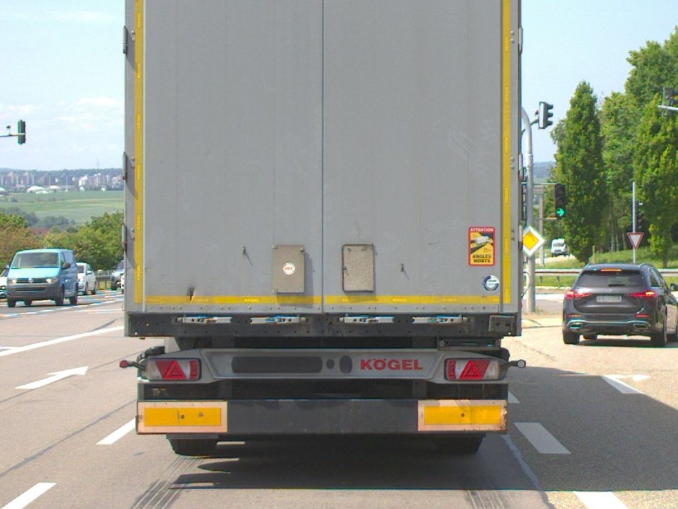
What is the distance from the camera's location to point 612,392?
2467 cm

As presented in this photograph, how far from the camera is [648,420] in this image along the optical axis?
816 inches

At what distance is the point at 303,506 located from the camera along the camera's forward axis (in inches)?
524

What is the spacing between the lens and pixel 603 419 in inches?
811

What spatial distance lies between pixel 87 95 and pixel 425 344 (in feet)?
12.9

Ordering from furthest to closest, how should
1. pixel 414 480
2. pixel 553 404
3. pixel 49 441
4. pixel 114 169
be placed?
pixel 553 404, pixel 49 441, pixel 414 480, pixel 114 169

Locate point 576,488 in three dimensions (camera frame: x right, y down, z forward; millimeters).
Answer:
(1570, 1542, 14413)

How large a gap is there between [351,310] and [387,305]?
9.1 inches

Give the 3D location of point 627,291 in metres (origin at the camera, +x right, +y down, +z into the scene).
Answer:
(4.97, 0.63, 37.52)

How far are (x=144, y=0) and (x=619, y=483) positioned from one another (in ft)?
15.4

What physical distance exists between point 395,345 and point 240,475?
95.0 inches

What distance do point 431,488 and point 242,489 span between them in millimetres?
1235

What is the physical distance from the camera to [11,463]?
15.9m

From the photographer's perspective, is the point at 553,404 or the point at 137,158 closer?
the point at 137,158

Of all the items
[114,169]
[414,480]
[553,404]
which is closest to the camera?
[114,169]

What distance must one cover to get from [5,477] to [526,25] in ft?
15.2

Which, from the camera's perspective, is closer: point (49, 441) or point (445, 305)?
point (445, 305)

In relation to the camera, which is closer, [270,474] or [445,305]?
[445,305]

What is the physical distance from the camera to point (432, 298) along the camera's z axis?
13756 mm

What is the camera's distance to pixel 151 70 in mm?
13695

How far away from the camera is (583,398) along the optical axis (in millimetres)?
23564

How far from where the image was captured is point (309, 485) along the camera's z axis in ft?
46.8

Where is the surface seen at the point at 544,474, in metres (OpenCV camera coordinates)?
(1.45, 1.55, 15.37)
